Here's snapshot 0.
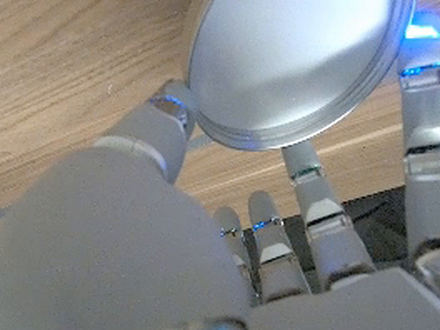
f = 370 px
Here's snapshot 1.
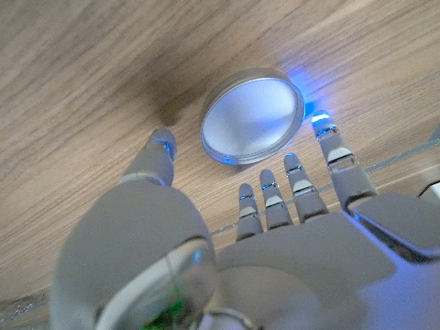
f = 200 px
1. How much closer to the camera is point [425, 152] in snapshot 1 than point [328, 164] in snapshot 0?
20.0 cm
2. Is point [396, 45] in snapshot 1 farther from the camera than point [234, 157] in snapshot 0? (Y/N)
N
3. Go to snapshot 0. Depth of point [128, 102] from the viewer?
About 31.5 cm
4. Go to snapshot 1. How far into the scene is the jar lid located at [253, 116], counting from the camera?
About 16.2 cm
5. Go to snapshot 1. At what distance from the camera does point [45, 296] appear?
About 48.1 cm
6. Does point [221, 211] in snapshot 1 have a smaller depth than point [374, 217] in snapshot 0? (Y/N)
Y
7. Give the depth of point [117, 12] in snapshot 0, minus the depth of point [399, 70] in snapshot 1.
8.3 cm
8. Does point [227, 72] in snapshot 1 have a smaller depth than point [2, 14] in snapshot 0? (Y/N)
Y
